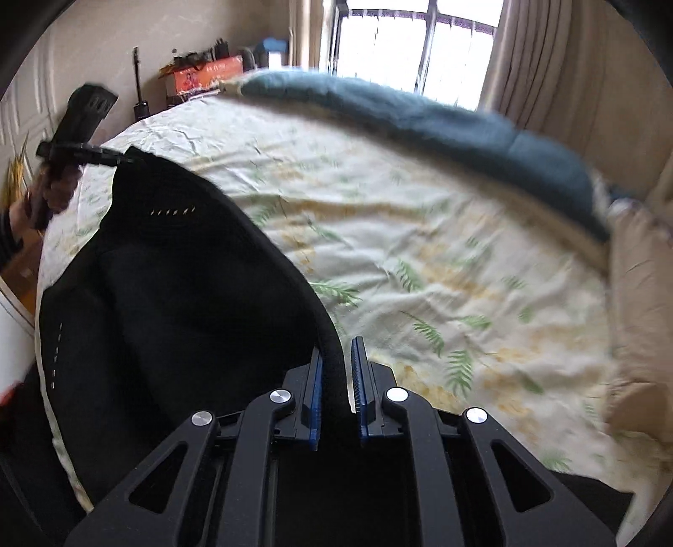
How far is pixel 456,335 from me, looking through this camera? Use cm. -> 24.8 cm
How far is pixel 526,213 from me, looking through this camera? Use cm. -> 43.1 cm
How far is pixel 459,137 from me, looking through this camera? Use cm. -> 49.3 cm
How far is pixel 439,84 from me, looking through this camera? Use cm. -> 112.6 cm
